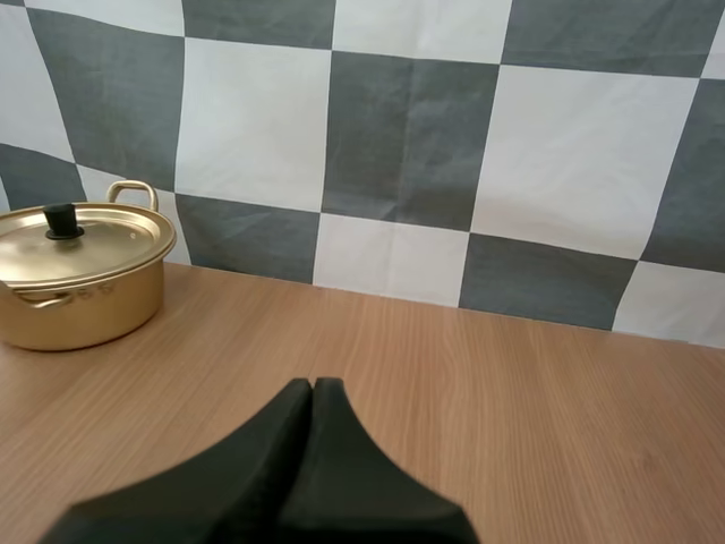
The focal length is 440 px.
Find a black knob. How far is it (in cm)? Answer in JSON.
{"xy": [61, 220], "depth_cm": 35.4}
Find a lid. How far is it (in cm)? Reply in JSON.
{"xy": [114, 238], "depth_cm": 37.7}
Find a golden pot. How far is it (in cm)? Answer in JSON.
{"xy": [82, 283], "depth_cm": 31.1}
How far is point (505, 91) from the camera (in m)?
0.395
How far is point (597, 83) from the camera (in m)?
0.374
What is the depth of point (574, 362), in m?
0.395
